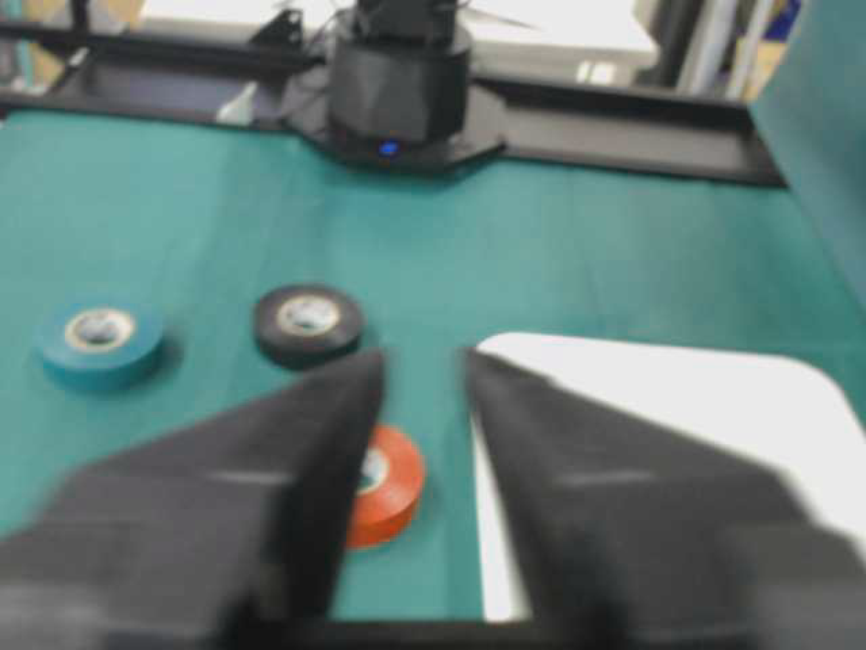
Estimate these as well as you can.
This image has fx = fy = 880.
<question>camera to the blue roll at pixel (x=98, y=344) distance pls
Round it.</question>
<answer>52 cm.</answer>
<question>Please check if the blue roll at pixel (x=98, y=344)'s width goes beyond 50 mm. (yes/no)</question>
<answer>Yes.</answer>
